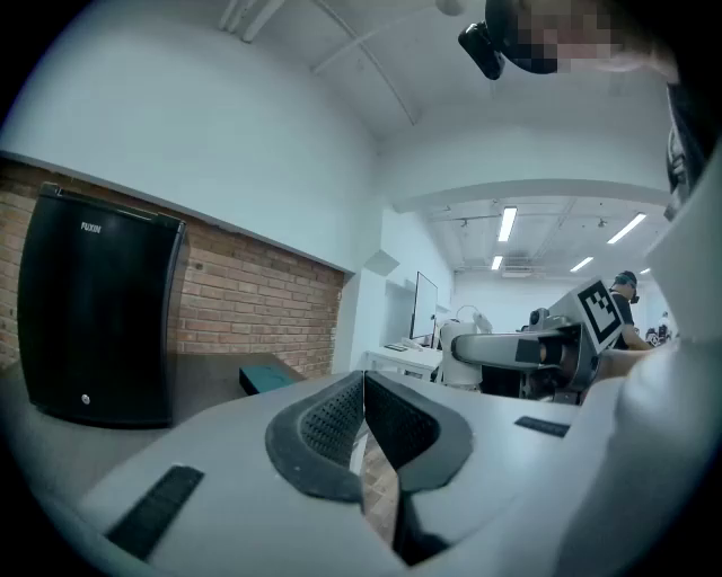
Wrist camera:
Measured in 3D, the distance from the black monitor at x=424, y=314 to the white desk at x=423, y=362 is 135.1 centimetres.
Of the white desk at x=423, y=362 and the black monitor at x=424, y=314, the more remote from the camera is the black monitor.
